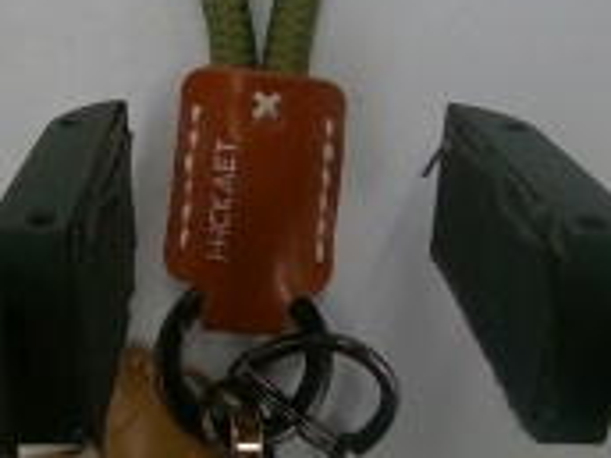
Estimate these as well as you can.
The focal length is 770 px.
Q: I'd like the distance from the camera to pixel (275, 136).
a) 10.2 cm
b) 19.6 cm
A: a
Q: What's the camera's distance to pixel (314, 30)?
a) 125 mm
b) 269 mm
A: a
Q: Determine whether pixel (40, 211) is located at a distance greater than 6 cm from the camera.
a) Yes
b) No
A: a
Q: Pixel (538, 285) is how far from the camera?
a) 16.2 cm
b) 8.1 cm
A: b
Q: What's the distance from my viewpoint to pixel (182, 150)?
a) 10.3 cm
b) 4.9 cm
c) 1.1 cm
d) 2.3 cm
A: a
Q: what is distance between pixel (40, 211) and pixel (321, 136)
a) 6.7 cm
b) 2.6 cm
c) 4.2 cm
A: c
